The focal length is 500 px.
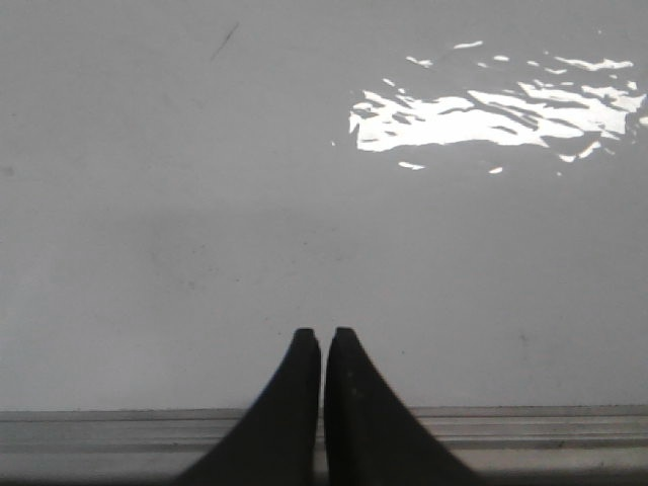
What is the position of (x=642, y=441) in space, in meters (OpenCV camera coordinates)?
(0.095, 0.066, 0.150)

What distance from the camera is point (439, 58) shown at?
0.189m

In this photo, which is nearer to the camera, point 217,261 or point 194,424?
point 194,424

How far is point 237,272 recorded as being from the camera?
178mm

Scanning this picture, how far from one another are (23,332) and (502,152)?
18.0cm

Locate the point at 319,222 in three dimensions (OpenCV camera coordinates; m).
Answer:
(-0.002, 0.000, 0.180)

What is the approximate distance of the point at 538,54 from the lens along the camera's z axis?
0.617 ft

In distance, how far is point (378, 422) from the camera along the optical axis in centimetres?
7.6

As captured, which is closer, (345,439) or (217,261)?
(345,439)

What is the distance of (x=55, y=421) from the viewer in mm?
158

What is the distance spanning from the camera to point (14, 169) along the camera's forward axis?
0.606 ft

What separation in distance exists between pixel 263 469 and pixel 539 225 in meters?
0.143

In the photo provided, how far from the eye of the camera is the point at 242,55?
191mm

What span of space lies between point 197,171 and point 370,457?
137 millimetres

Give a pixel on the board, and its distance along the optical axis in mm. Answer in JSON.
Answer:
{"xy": [203, 223], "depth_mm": 180}

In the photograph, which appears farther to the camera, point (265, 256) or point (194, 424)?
point (265, 256)

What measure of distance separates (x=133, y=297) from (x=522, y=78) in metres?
0.162

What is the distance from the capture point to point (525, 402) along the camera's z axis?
165mm
